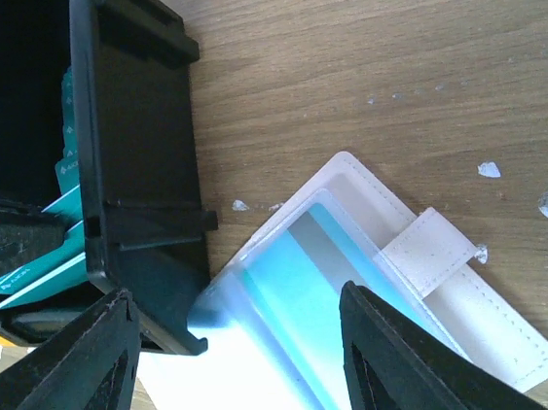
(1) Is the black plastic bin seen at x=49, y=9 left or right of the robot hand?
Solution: left
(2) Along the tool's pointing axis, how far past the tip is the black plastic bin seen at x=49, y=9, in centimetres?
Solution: ~14.1 cm
